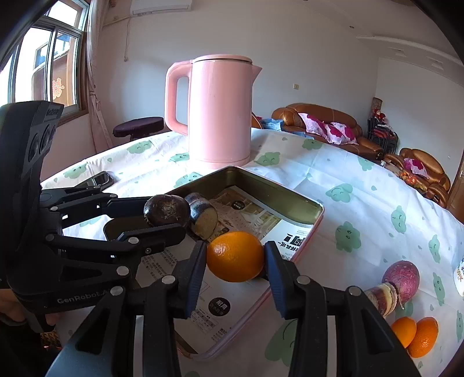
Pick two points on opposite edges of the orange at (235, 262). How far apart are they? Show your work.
Real size: about 3.4 cm
Edge pixels: (235, 231), (235, 282)
Apparent size = 282 - 231 = 51 px
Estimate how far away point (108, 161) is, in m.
0.332
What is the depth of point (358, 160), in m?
0.315
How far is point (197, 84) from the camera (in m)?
0.281
